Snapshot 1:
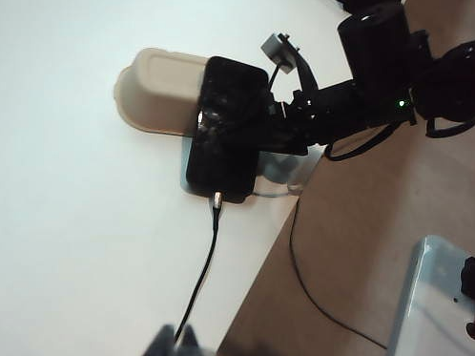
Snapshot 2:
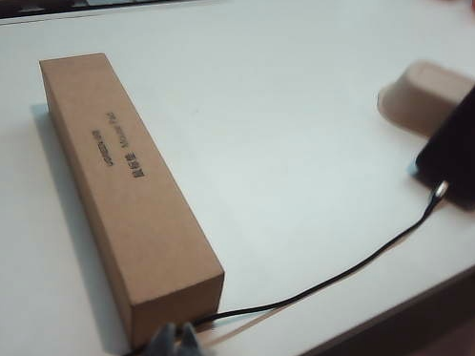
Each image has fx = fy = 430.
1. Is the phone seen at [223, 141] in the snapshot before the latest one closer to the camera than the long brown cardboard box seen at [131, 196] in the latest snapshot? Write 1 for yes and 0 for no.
0
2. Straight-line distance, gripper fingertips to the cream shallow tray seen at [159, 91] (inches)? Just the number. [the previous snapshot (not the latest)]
17.3
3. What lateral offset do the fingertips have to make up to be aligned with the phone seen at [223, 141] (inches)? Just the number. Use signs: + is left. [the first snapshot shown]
-0.4
